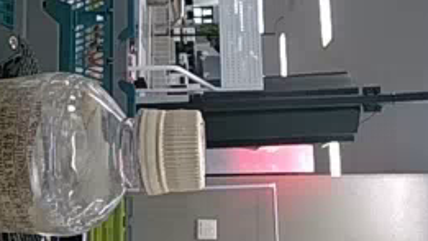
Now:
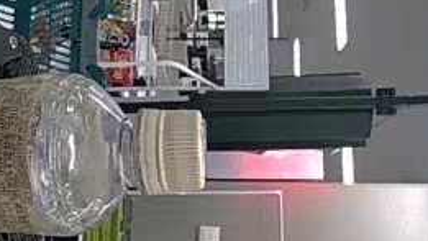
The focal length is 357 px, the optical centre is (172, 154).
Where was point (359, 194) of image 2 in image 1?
[347, 185]
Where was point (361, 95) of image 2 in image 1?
[349, 94]
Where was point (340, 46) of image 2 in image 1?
[325, 42]
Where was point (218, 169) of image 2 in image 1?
[216, 165]
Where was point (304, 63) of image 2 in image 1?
[290, 58]
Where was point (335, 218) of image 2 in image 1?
[325, 209]
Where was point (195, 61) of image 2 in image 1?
[183, 56]
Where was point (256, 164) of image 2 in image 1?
[251, 159]
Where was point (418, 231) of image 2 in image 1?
[403, 219]
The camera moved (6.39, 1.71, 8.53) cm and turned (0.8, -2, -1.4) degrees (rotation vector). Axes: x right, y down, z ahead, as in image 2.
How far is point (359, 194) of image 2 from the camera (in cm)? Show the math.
Same point in image 1: (347, 185)
Lens distortion: small
Corrected for the turn = (347, 185) rotated by (-0.8, 2, 1.4) degrees = (362, 195)
Parallax in x = 362 - 359 = 3 px, too small to triangulate
Estimated depth ≈ 211.4 cm
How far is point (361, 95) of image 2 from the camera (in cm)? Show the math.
Same point in image 1: (349, 94)
Lens distortion: small
Corrected for the turn = (349, 94) rotated by (-0.8, 2, 1.4) degrees = (366, 103)
Parallax in y = 103 - 95 = 8 px, too small to triangulate
Estimated depth ≈ 146.6 cm
